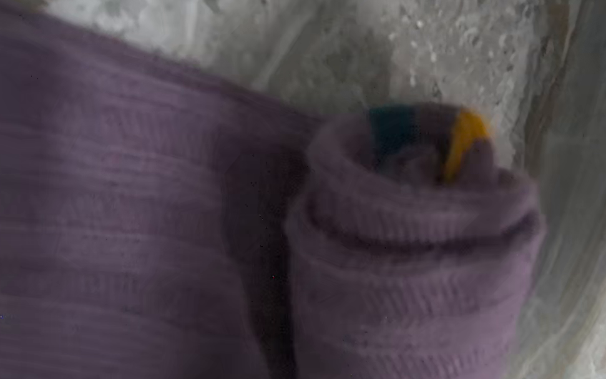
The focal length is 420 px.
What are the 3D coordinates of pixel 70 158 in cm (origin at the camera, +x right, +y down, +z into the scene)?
(-3.5, -0.4, 7.8)

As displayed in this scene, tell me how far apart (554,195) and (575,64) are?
0.030 metres

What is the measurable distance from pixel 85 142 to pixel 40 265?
0.020 meters

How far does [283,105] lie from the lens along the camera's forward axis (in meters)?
0.082

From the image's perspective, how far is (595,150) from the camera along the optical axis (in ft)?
0.312

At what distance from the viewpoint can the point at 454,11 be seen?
0.083 meters

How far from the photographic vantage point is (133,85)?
0.077 metres

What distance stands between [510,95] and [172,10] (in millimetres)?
67

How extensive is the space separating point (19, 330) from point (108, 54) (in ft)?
0.146

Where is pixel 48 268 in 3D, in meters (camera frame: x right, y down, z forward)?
(-0.040, 0.013, 0.080)

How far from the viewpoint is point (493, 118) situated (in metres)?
0.089

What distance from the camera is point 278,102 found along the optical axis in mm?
82

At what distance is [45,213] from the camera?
0.258 feet

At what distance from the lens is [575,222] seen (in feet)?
0.326

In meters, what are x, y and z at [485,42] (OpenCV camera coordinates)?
(0.039, -0.029, 0.085)

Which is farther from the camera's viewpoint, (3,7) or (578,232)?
(578,232)

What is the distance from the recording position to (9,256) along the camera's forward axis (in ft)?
0.260

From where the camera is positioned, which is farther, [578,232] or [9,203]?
[578,232]

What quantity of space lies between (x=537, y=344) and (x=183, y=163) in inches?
4.00

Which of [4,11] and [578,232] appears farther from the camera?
[578,232]
